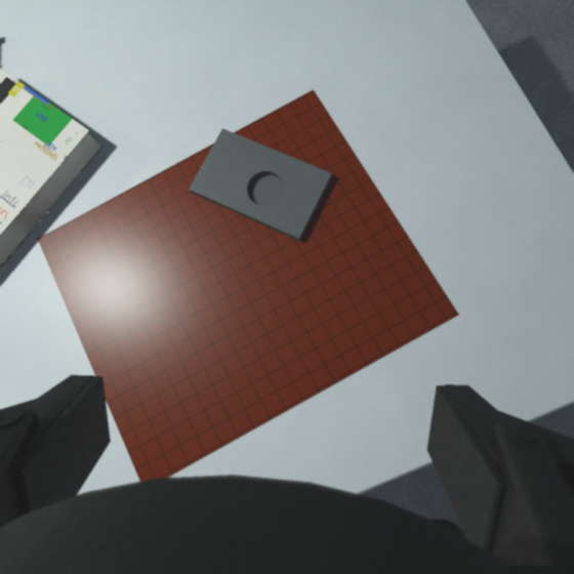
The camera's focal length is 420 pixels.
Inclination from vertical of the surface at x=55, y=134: 90 deg
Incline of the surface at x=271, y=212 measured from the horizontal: 0 deg
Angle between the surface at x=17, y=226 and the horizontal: 89 deg
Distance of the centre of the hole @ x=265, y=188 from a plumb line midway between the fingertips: 16 cm
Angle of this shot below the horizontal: 78 deg
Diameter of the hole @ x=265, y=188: 3 cm
